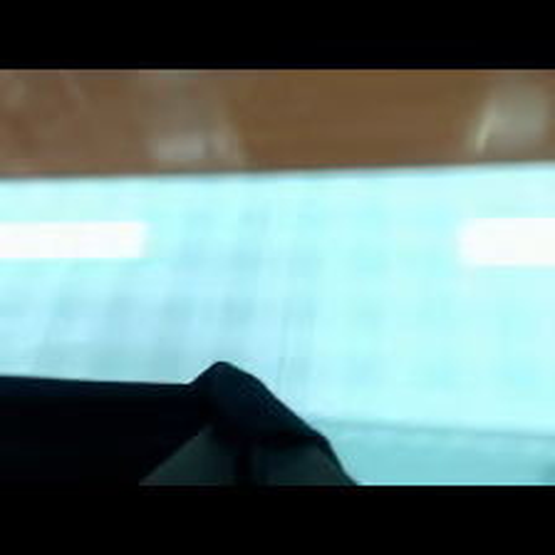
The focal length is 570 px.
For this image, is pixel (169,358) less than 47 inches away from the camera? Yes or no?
yes

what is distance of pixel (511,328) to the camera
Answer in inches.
23.4 inches

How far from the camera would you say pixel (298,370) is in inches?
24.6 inches

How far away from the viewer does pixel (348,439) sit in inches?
22.7 inches

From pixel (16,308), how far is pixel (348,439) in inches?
17.8 inches

